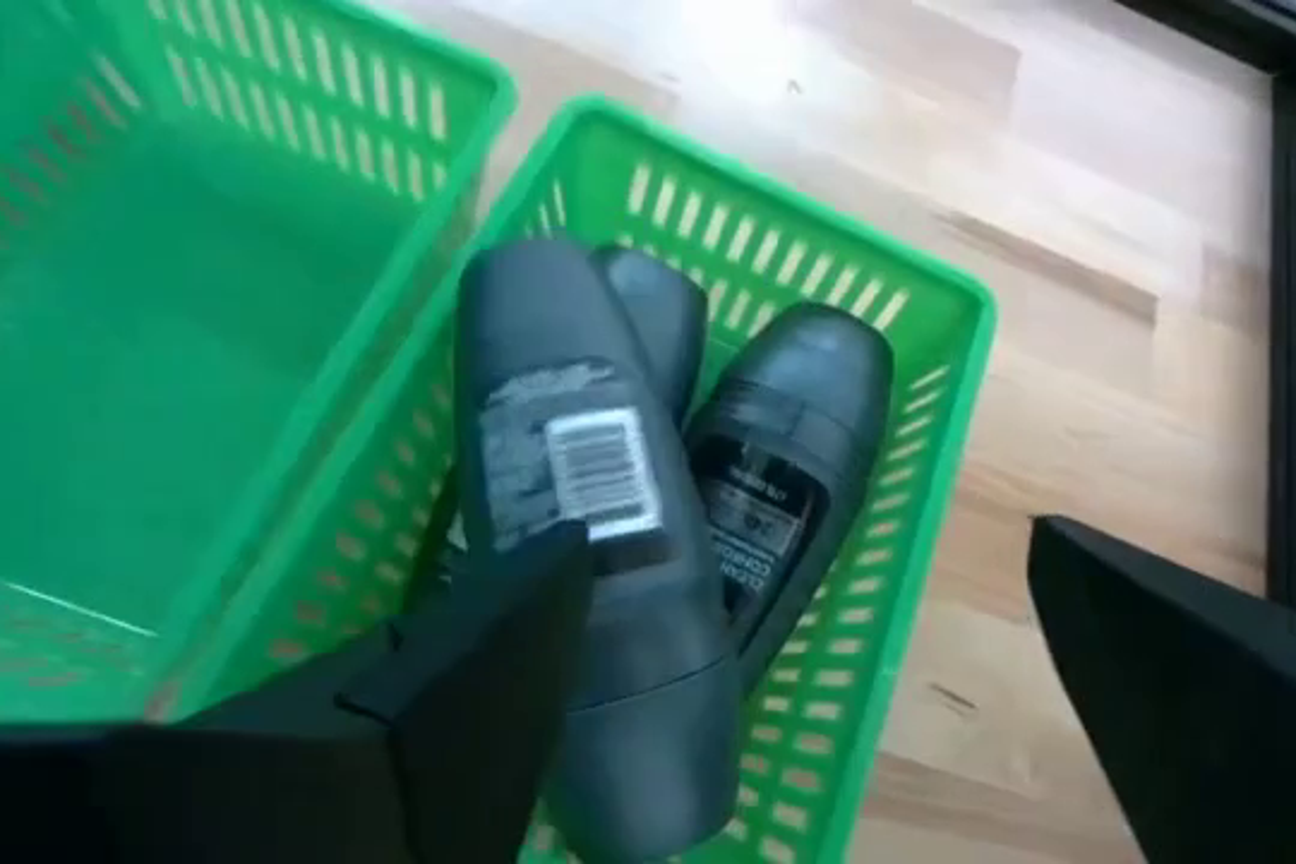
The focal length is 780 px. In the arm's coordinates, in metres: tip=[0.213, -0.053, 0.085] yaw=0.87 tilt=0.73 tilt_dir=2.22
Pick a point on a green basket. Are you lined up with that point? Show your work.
Green basket: at (238, 140)
Spot straight below the gripper: (750, 616)
Gap right in the image ≈ -0.137 m
Gap up in the image ≈ 0.125 m
Image right, in the arm's axes = (cos(yaw), sin(yaw)) = (cos(0.87), sin(0.87)) = (0.645, 0.764)
Image up, in the arm's axes = (-sin(yaw), cos(yaw)) = (-0.764, 0.645)
Move = gap right · image right + gap up · image up = -0.137 · (0.645, 0.764) + 0.125 · (-0.764, 0.645) = (-0.184, -0.024) m
Goal = tip + move = (0.213, -0.053) + (-0.184, -0.024) = (0.029, -0.077) m
Length of the move = √((-0.184)² + (-0.024)²) = 0.186 m
Lined up (within 0.02 m)? 0.186 ≥ 0.02, so no
